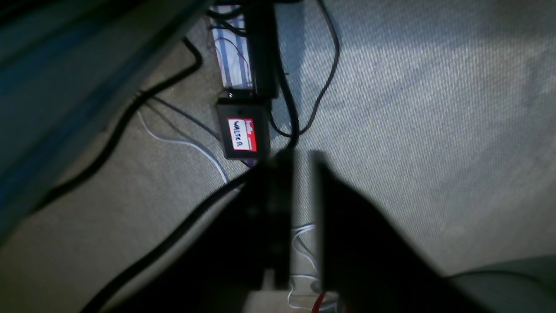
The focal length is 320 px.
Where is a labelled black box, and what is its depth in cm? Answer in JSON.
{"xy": [241, 135], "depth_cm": 68.3}
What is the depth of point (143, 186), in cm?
91.3
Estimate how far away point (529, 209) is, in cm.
103.2
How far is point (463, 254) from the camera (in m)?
1.191
